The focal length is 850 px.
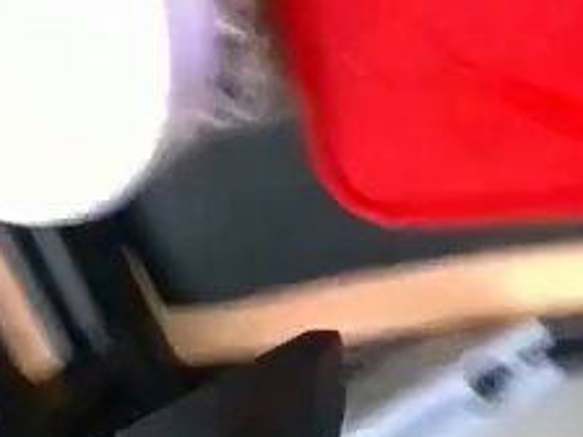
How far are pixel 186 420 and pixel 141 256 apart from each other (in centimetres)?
17.8

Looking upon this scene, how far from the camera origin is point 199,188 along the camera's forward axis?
23.8 cm

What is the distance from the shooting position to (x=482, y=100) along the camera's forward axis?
0.364 ft

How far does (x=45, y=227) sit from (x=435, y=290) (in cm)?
10.3

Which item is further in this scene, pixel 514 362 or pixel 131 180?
pixel 514 362

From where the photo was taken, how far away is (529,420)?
23.1cm

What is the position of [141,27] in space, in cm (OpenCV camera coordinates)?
(-1.6, -2.1, 10.0)

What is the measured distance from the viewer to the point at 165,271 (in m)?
0.26

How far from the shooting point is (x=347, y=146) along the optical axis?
12.3 cm

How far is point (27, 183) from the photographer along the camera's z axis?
115mm

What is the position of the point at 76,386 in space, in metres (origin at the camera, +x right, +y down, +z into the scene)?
(-0.053, 0.043, 0.238)

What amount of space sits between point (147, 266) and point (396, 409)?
8.8 cm

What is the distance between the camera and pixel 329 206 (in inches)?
8.85

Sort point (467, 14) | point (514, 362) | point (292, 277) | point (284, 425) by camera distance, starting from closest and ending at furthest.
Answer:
point (284, 425) < point (467, 14) < point (514, 362) < point (292, 277)

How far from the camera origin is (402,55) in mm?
113

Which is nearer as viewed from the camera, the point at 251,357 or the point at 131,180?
the point at 131,180

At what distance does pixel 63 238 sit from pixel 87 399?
0.140 feet

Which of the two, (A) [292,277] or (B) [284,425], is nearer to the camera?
(B) [284,425]

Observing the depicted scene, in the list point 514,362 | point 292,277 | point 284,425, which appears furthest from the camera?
point 292,277

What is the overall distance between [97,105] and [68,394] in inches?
5.72

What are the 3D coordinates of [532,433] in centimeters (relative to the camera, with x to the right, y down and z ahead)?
(6.8, 6.2, 23.2)

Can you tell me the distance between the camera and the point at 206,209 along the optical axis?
9.45 inches

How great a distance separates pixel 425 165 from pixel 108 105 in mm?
42
